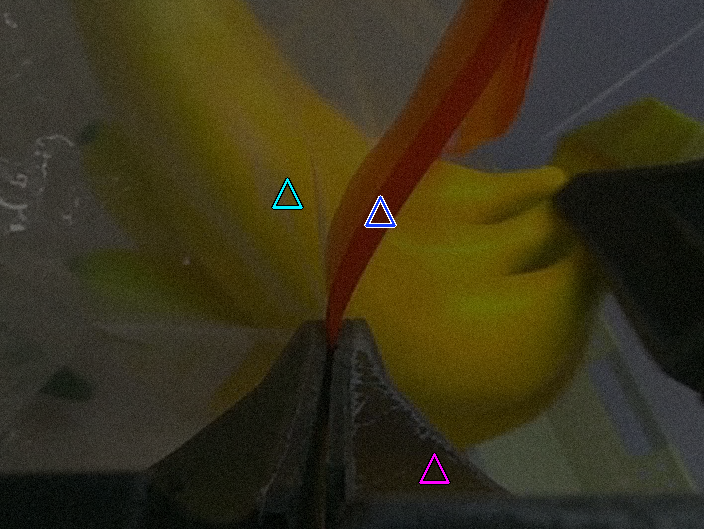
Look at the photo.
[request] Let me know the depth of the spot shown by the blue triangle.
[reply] I'd say 14.0 centimeters.
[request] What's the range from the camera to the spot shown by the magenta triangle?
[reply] Somewhere near 8.1 centimeters.
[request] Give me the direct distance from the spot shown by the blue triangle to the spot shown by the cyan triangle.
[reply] 4.0 centimeters
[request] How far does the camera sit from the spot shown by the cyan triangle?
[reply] 17.5 centimeters, roughly.
